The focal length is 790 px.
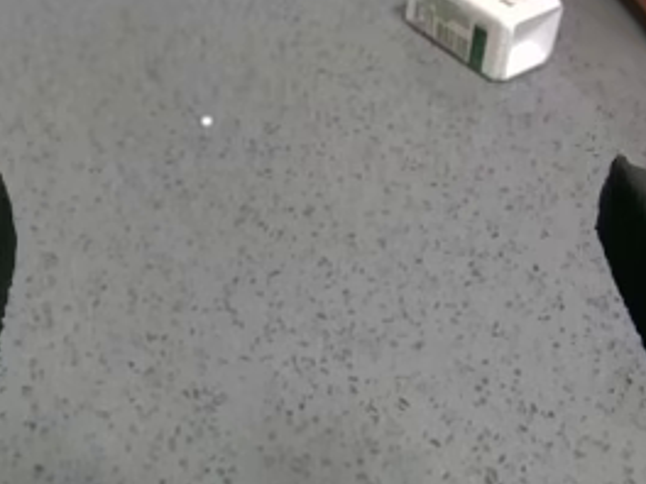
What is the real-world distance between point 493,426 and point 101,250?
181 mm

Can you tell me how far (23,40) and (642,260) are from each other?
0.440 m

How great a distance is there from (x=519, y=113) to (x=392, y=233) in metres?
0.113

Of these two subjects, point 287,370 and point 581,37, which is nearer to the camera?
point 287,370

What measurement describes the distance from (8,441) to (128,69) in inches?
9.32

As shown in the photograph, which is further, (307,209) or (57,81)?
(57,81)

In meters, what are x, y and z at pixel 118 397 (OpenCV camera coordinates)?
(-0.079, 0.060, 0.298)

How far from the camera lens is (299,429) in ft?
0.960

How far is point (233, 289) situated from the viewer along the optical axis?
337mm

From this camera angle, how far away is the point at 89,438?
0.286 meters

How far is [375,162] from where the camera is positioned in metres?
0.394

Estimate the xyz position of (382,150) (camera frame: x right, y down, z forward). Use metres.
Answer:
(0.029, -0.046, 0.400)

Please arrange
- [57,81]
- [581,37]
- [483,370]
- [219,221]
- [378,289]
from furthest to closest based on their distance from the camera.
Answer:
[581,37], [57,81], [219,221], [378,289], [483,370]

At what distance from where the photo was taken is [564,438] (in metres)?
0.294

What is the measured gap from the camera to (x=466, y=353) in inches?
12.52

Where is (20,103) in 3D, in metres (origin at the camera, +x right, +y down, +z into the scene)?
(-0.167, -0.076, 0.421)

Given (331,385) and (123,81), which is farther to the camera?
(123,81)

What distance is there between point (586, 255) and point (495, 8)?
0.475 ft

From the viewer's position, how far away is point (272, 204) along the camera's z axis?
0.372m

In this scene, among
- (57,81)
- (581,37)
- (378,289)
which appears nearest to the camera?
(378,289)

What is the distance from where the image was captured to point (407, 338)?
0.323 meters

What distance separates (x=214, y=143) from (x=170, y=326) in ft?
0.386

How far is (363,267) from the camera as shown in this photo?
347mm
